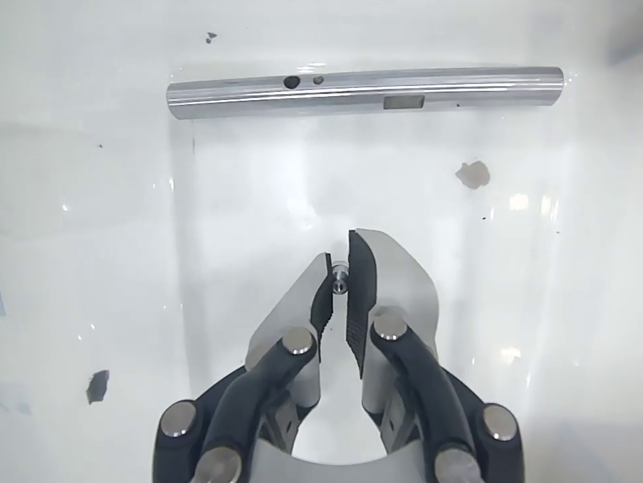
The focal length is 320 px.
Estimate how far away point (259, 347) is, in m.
0.084
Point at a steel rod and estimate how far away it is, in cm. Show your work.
Position in the image: (364, 92)
Opposite edges: (167, 99), (565, 84)
Apparent size = sqrt((565 - 167)^2 + (99 - 84)^2) = 398 px
Real size: about 16.6 cm
Distance = focal length * real size / apparent size = 320 * 16.6 / 398 = 13.3 cm
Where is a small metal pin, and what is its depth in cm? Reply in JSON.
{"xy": [338, 280], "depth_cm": 12.0}
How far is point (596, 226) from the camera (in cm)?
14.6
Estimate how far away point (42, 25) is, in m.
0.136
